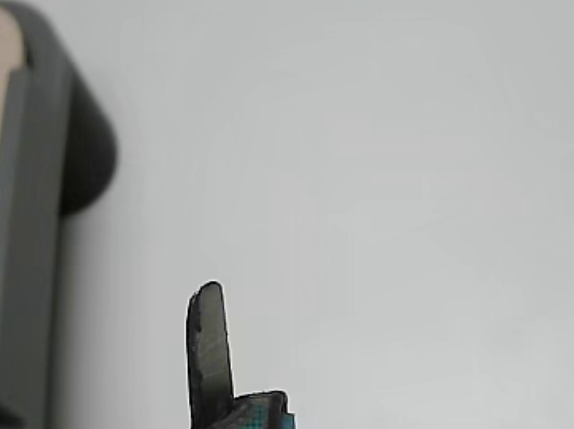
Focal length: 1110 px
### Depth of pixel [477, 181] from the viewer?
It's 30.2 cm away.

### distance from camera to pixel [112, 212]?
Estimated at 32.5 cm.

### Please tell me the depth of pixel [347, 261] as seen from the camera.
It's about 30.1 cm away.

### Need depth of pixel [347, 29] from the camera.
It's roughly 33.4 cm from the lens.

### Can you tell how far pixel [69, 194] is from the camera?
It's about 32.2 cm away.

